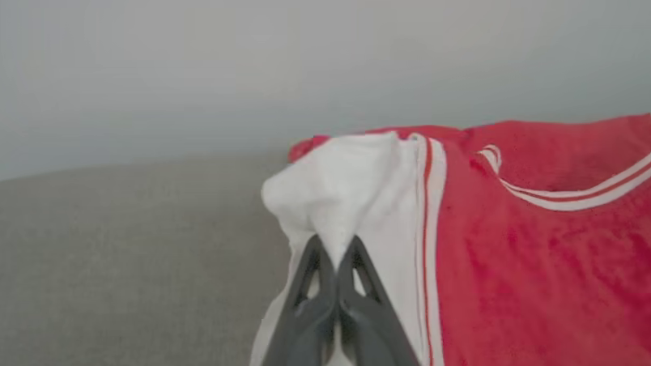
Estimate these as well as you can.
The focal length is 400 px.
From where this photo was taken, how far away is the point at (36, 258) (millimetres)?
297 millimetres

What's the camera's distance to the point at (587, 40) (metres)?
0.399 metres

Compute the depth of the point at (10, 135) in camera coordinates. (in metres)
0.411 metres

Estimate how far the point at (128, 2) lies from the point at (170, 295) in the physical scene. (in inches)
9.1 inches

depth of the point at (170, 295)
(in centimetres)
27.0 centimetres

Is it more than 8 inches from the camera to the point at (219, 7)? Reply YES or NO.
YES

